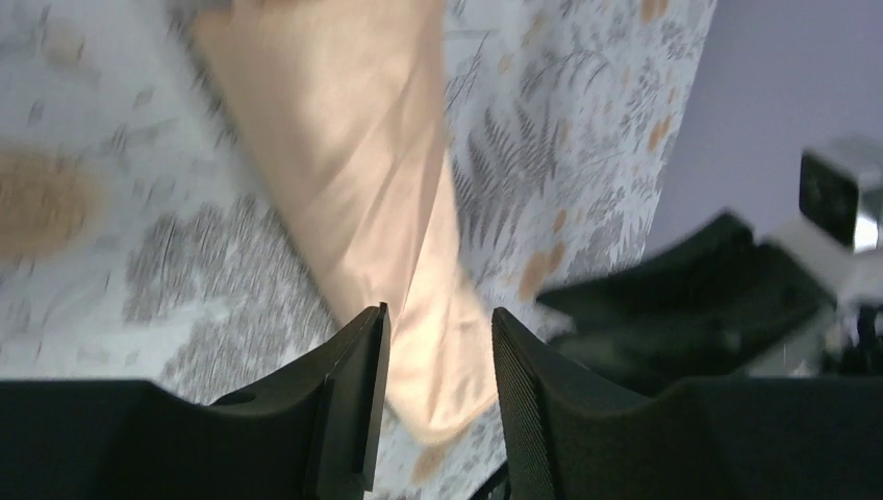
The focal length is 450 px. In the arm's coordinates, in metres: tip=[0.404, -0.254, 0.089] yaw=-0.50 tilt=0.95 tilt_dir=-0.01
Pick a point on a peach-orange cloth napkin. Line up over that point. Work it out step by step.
Peach-orange cloth napkin: pixel (326, 67)
Where the gripper would land: (332, 262)
Offset right in the picture ≈ 0.000 m
Offset up in the picture ≈ 0.073 m
Picture right, in the arm's axes = (cos(yaw), sin(yaw)) = (cos(-0.50), sin(-0.50)) = (0.878, -0.479)
Picture up, in the arm's axes = (-sin(yaw), cos(yaw)) = (0.479, 0.878)
Move = offset right × picture right + offset up × picture up = 0.000 × (0.878, -0.479) + 0.073 × (0.479, 0.878) = (0.035, 0.064) m
Target = tip + move = (0.404, -0.254) + (0.035, 0.064) = (0.439, -0.190) m
Length of the move = √(0.035² + 0.064²) = 0.073 m
Lined up already (within 0.02 m)? 0.073 ≥ 0.02, so no
